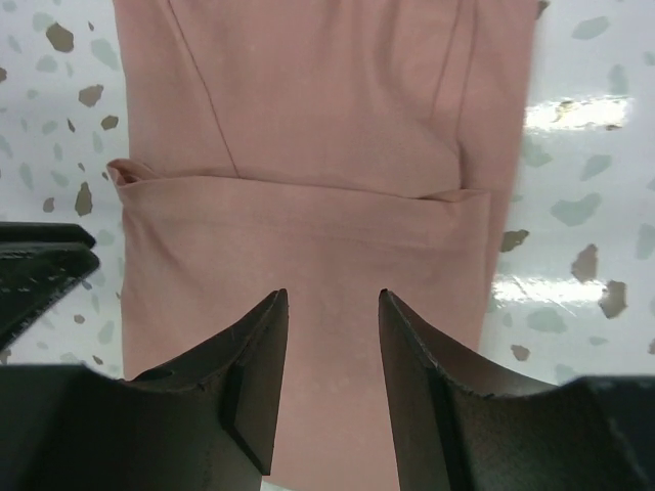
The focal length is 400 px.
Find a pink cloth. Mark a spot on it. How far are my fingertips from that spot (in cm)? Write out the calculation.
Where the fingertips would meet: at (331, 300), depth ≈ 14.9 cm
Pink cloth: at (323, 145), depth ≈ 21.7 cm
Ahead = object depth − fingertip depth = 21.7 − 14.9 = 6.8 cm
Right of the fingertips ≈ -0.5 cm
Down from the fingertips ≈ -7.5 cm
Distance = √(ahead² + right² + down²) = √(6.8² + (-0.5)² + (-7.5)²) = 10.1 cm
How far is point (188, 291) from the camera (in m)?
0.26
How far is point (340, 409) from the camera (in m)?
0.25
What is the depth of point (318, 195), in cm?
22.1
